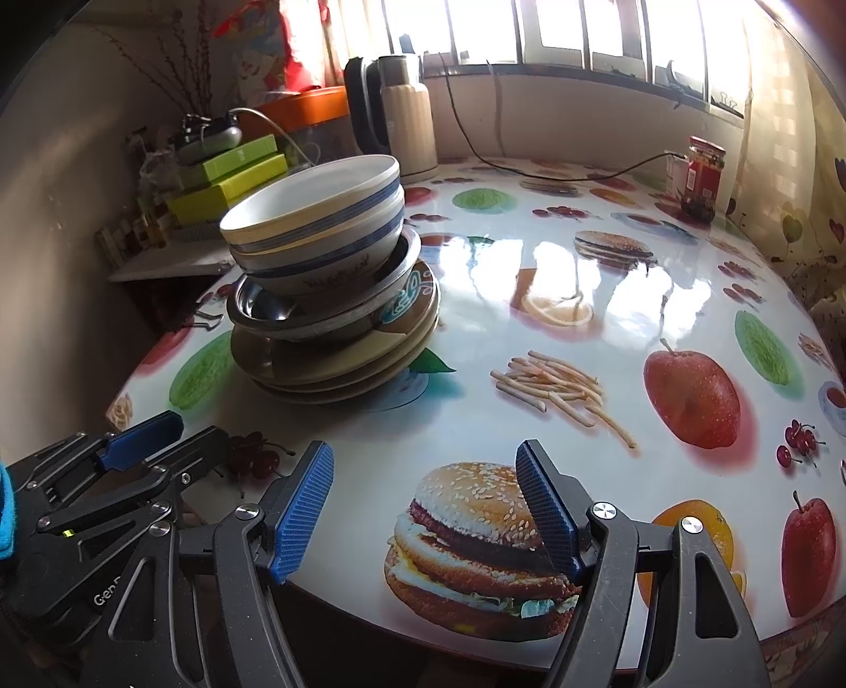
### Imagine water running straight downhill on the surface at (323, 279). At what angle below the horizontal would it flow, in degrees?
~74 deg

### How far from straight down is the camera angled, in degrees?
~47 deg

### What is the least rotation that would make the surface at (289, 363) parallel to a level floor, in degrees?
~2 deg

